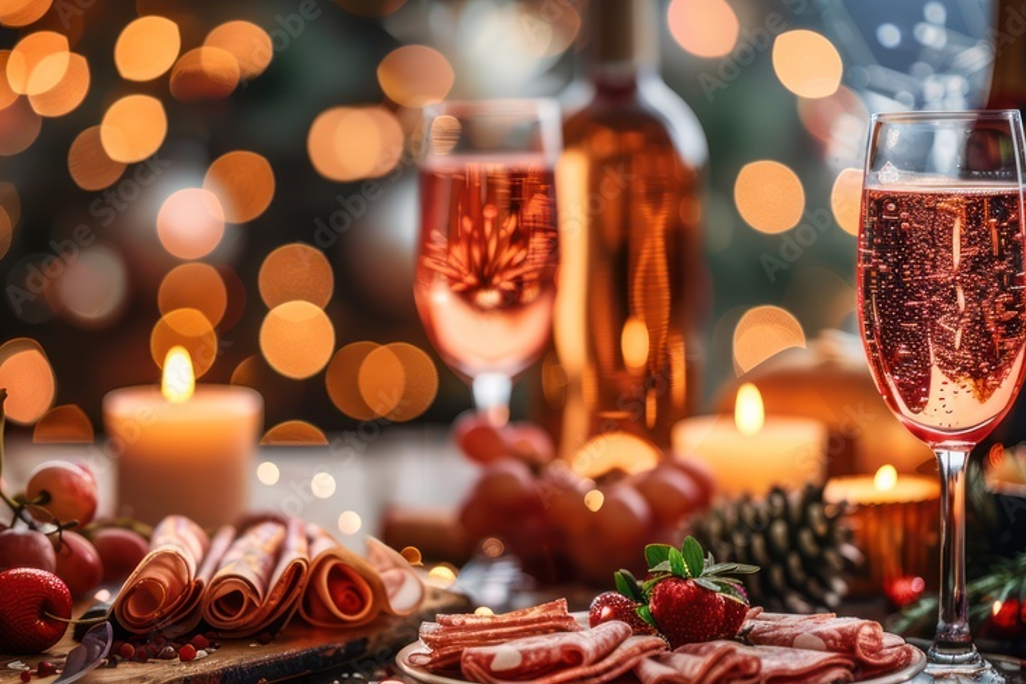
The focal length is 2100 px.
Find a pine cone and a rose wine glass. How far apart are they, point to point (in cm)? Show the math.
Pine cone: at (782, 547), depth ~ 94.0 cm
Rose wine glass: at (949, 332), depth ~ 79.5 cm
Gap in the image plane ~ 10.0 cm
Depth gap = 94.0 - 79.5 = 14.5 cm
Distance = sqrt(gap in the image plane**2 + depth gap**2) = sqrt(10.0**2 + 14.5**2) = 17.6 cm
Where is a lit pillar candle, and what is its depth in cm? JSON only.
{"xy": [182, 446], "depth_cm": 110.0}
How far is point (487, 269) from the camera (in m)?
1.060
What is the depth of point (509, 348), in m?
1.100
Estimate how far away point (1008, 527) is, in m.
0.923
